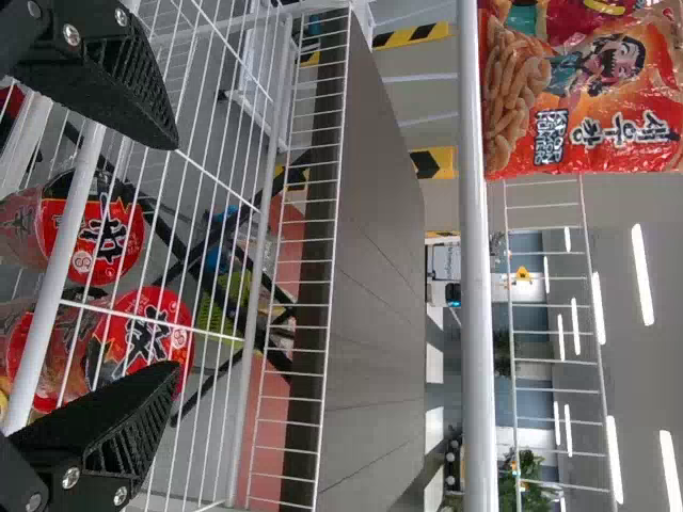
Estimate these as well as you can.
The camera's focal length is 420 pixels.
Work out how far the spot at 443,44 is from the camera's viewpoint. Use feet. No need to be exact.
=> 6
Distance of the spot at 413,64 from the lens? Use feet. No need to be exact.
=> 6
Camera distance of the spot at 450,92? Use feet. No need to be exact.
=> 5
